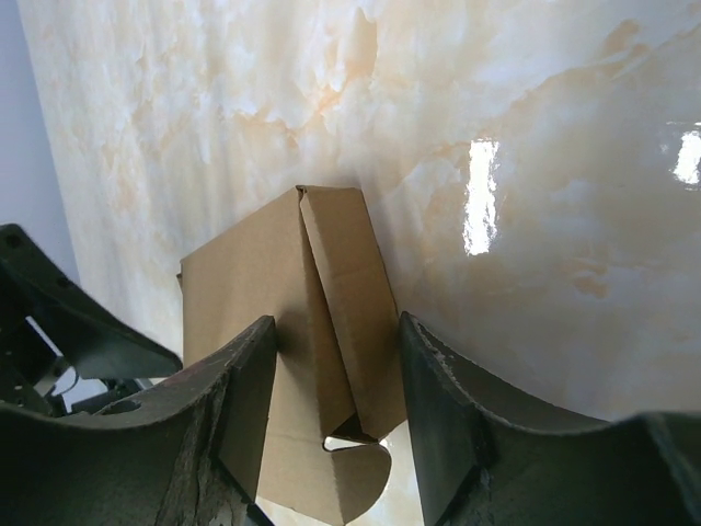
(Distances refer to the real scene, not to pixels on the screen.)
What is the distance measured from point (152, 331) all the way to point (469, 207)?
377 mm

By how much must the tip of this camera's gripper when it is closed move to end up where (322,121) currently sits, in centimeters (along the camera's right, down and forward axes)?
(-0.7, -7.5, 1.3)

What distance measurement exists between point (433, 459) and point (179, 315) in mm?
291

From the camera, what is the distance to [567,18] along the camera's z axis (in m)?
0.094

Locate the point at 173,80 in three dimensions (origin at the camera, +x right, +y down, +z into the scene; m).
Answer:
(-0.106, -0.111, 0.255)

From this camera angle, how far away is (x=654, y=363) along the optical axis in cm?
9.6

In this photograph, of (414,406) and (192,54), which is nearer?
(414,406)

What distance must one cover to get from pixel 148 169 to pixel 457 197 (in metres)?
0.275

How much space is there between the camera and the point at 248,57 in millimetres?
191

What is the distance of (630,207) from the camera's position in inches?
3.65

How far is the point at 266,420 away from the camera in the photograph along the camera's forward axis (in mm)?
126

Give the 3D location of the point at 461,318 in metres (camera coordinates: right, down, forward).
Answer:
(0.035, 0.016, 0.134)

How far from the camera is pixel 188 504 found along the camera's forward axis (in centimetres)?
6.7

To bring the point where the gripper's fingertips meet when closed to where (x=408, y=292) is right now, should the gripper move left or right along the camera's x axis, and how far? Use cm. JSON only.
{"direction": "right", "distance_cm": 2.4}

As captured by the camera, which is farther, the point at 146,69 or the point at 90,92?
the point at 90,92

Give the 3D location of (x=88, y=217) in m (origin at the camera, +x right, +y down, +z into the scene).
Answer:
(-0.328, -0.061, 0.532)

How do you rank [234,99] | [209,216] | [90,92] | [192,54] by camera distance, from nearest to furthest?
1. [234,99]
2. [192,54]
3. [209,216]
4. [90,92]

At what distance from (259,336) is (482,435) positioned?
0.072 meters

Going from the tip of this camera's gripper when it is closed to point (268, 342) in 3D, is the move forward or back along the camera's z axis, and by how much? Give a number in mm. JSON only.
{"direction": "back", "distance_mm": 20}

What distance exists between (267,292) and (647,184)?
0.117 m

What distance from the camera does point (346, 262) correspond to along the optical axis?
0.142 metres

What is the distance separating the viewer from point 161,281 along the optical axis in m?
0.358

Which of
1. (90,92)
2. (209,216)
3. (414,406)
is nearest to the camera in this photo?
(414,406)

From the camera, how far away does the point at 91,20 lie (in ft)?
1.156

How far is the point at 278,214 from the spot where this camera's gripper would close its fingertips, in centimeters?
4.4

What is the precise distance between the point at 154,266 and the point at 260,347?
0.944 ft

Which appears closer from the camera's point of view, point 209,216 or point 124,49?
point 209,216
